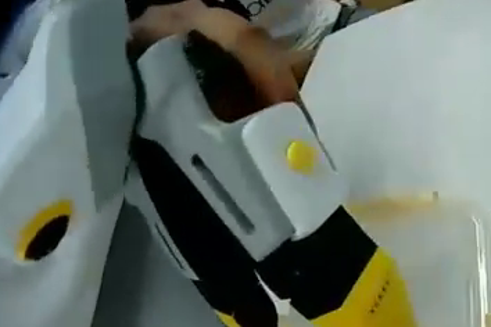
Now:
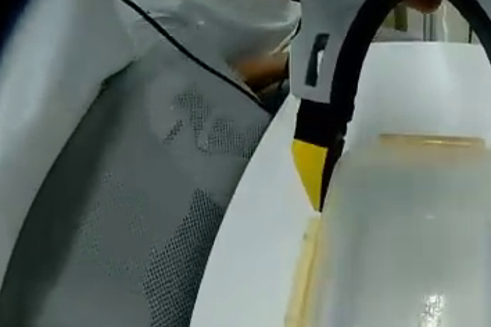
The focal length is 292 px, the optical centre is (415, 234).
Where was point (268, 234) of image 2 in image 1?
hidden
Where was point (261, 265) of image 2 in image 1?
hidden
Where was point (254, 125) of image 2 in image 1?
hidden
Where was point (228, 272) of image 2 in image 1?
hidden
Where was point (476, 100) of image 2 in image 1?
[446, 33]
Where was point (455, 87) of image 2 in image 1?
[428, 30]
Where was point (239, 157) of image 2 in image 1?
hidden
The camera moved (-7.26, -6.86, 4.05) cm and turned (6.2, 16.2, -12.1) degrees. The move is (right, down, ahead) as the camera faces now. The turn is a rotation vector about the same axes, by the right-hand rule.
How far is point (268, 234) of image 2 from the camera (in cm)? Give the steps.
In image 1: hidden, so can't triangulate
Depth by eye ~ 21.9 cm
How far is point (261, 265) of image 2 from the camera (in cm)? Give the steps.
In image 1: hidden, so can't triangulate
Depth by eye ~ 20.6 cm
